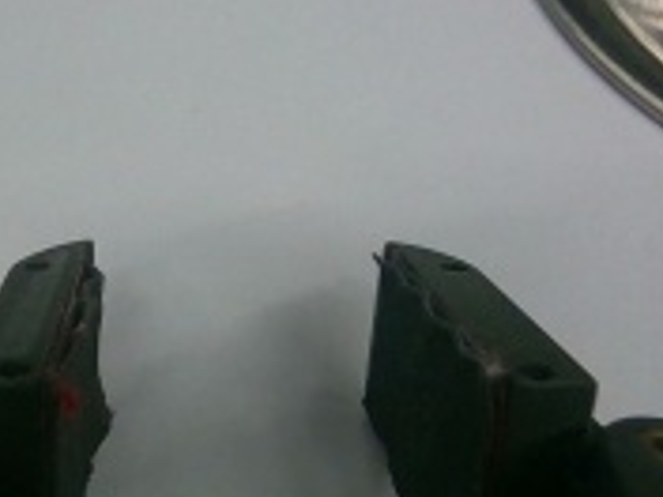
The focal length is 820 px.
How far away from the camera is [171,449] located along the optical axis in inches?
4.16

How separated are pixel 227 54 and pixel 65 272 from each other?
7.1cm

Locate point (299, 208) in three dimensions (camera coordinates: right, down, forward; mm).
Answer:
(-5, -6, 130)

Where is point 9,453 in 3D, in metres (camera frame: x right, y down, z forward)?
(-0.028, 0.018, 0.067)

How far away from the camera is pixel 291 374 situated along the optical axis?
0.374 feet

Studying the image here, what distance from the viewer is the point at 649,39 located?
0.152m

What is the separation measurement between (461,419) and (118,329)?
0.191ft

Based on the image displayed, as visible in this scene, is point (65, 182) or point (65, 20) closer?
point (65, 182)

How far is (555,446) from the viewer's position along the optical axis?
70 millimetres

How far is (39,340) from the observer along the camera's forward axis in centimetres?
7.3

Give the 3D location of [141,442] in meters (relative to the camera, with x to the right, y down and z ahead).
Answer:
(-0.025, 0.026, 0.105)

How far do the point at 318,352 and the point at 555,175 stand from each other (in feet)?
0.164

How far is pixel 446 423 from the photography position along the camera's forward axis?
0.076 metres

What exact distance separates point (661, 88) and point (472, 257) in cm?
4.5

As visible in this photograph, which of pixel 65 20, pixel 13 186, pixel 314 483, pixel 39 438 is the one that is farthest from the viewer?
pixel 65 20

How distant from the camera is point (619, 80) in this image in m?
0.148

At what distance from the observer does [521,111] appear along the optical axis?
0.146 meters

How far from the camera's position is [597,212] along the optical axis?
13.5cm

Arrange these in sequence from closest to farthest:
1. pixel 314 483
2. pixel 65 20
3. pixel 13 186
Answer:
pixel 314 483 → pixel 13 186 → pixel 65 20

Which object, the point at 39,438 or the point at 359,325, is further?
the point at 359,325

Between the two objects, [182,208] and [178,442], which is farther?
[182,208]

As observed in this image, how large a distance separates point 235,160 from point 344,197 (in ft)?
0.061
